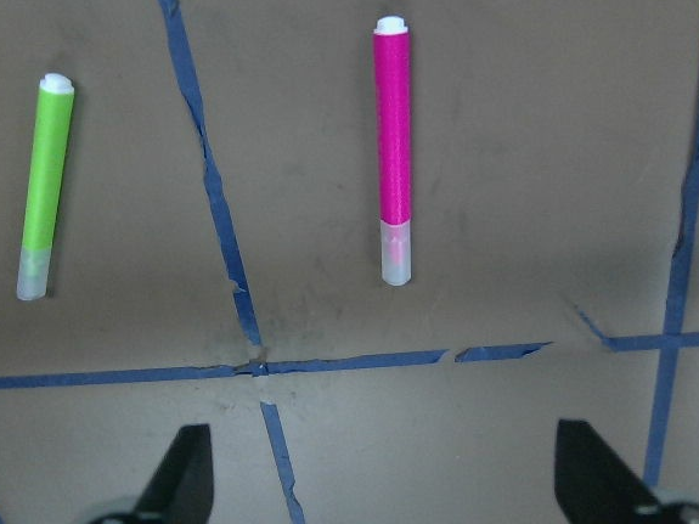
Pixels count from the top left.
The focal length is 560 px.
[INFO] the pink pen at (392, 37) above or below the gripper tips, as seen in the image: above
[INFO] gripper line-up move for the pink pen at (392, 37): right: 1cm; up: 14cm
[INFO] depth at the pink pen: 25cm
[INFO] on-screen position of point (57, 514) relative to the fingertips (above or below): below
